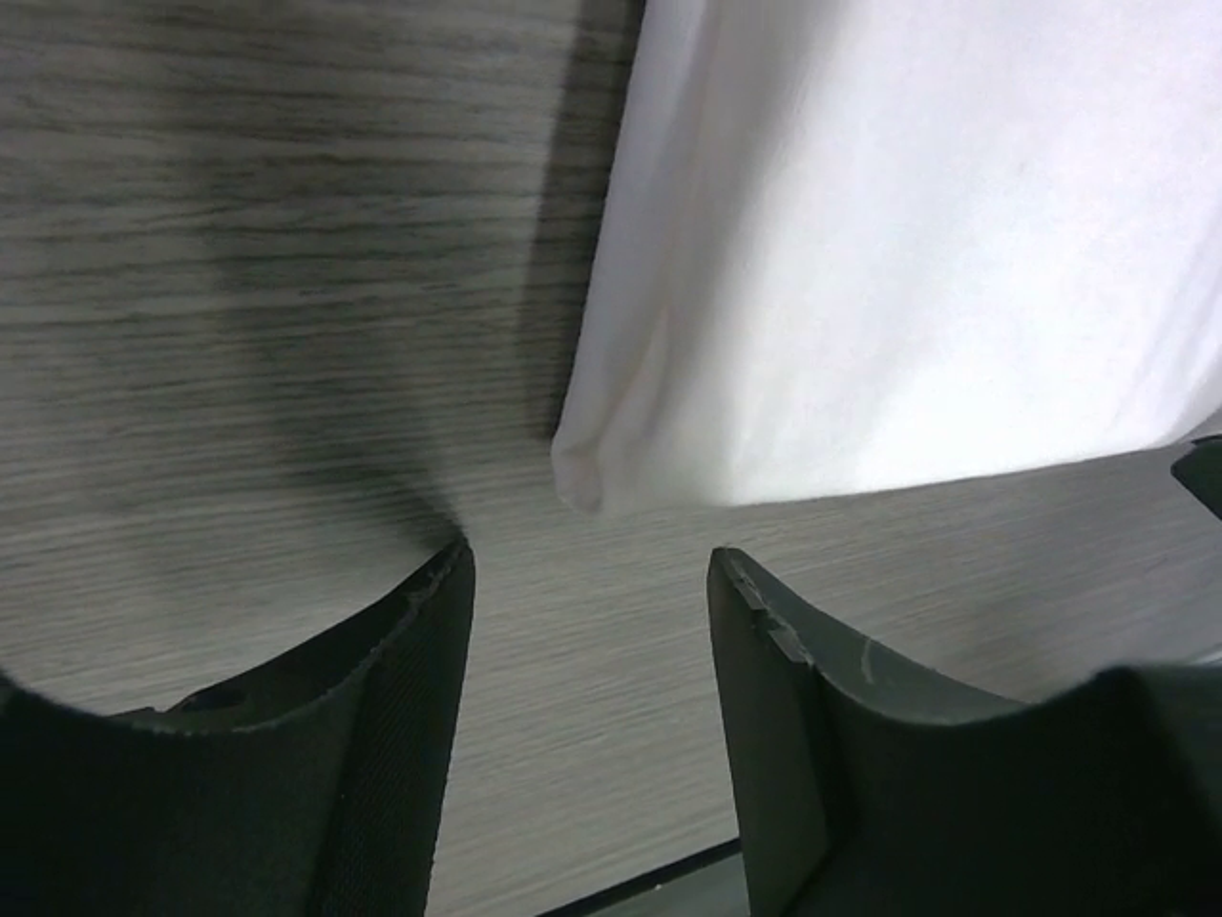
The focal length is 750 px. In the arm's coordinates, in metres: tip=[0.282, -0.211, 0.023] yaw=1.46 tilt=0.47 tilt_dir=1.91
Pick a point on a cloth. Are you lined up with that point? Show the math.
Cloth: pixel (778, 310)
Spot straight below the gripper: (571, 515)
Offset right in the picture ≈ 0.024 m
Offset up in the picture ≈ 0.054 m
Picture right, in the arm's axes = (cos(yaw), sin(yaw)) = (cos(1.46), sin(1.46)) = (0.111, 0.994)
Picture up, in the arm's axes = (-sin(yaw), cos(yaw)) = (-0.994, 0.111)
Move = offset right · picture right + offset up · picture up = 0.024 · (0.111, 0.994) + 0.054 · (-0.994, 0.111) = (-0.051, 0.030) m
Goal = tip + move = (0.282, -0.211) + (-0.051, 0.030) = (0.231, -0.181) m
Length of the move = √((-0.051)² + 0.030²) = 0.059 m
Lined up (within 0.02 m)? 0.059 ≥ 0.02, so no
